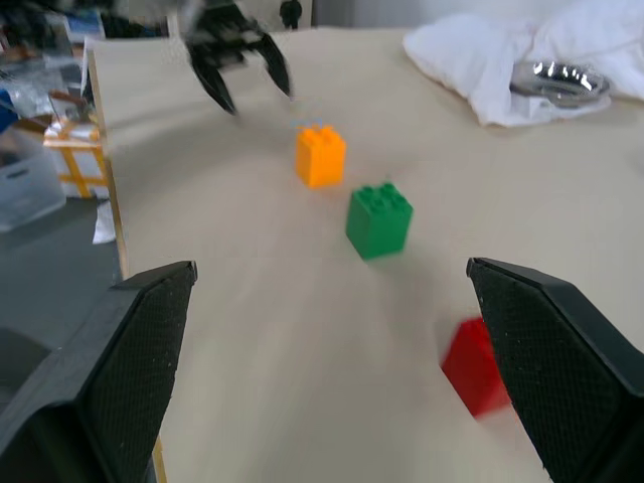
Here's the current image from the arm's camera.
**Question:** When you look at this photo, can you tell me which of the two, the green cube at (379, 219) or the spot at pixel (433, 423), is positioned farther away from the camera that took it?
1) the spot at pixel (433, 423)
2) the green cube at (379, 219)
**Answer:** 2

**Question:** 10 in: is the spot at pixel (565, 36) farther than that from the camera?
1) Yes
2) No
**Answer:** 1

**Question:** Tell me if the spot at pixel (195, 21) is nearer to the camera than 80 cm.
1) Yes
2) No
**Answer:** 1

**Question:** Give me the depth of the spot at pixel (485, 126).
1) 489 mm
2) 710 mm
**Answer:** 1

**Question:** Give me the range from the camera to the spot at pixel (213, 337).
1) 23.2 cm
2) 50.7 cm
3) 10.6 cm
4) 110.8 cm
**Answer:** 1

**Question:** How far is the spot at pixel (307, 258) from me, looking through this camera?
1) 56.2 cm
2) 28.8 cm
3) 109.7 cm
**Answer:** 2

